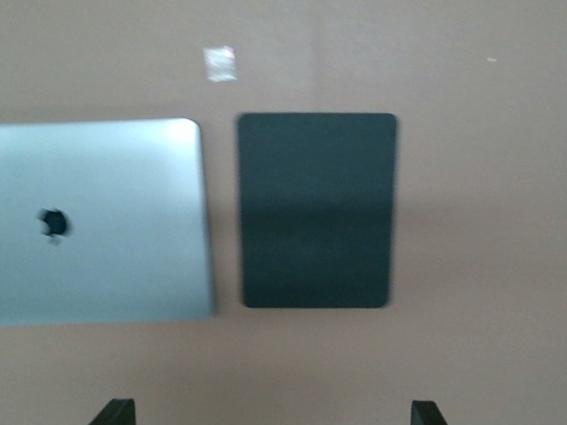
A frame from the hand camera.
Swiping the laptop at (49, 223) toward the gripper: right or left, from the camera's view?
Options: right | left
right

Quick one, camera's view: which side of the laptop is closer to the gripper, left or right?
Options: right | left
right

